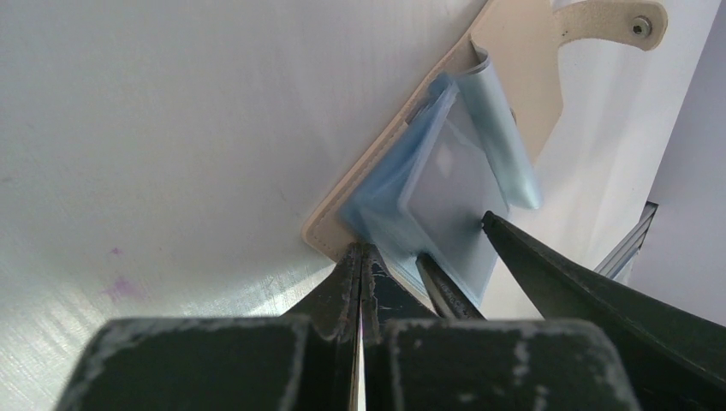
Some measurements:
**is the spot at (44, 110) behind the spot at (218, 158) depth-wise**
no

**Estimate the distance from the camera to the spot at (87, 126). (in cm) Round it.**
8 cm

**In this image, which is closer: the spot at (313, 83) or the spot at (427, 219)?**
the spot at (313, 83)

**What distance is the spot at (243, 257) from the camera at? (in cm) Round it.**
12 cm

